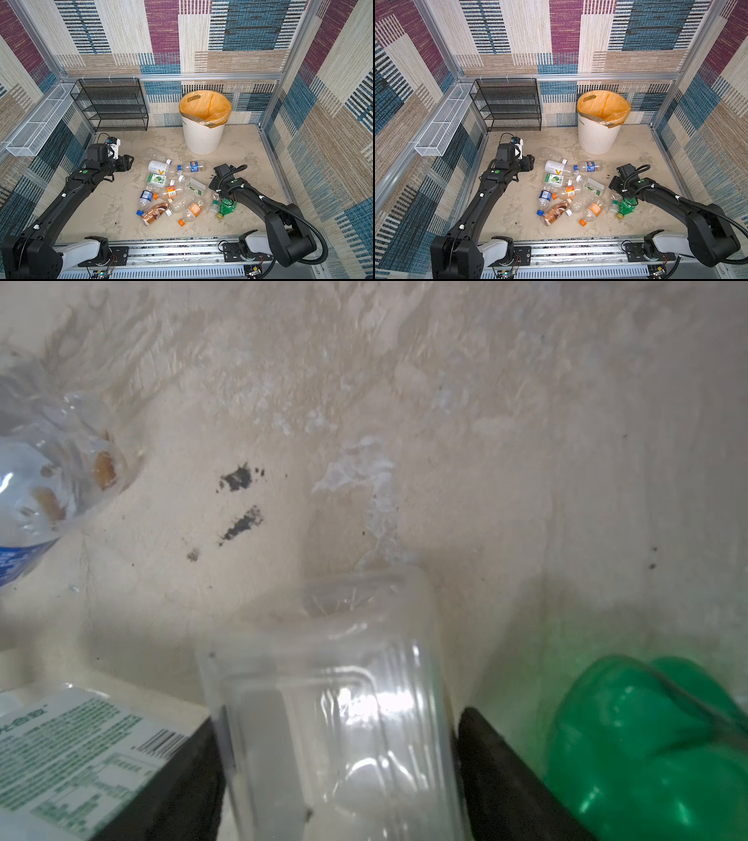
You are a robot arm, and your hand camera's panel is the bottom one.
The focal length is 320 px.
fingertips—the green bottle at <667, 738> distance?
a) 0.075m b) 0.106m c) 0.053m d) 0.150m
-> a
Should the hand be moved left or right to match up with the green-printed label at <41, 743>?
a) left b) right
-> a
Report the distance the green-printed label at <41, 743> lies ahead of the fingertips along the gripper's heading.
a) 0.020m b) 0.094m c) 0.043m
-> a
